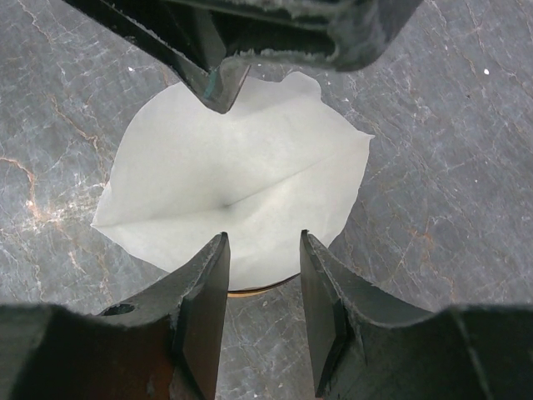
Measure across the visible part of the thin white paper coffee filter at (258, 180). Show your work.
True span ~ 10.8 cm
Edge pixels: (126, 132), (348, 214)
Apparent span = sqrt((348 - 126)**2 + (214 - 132)**2) = 237 px
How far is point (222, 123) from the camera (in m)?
0.173
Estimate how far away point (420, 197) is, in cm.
37.6
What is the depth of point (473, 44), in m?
0.422
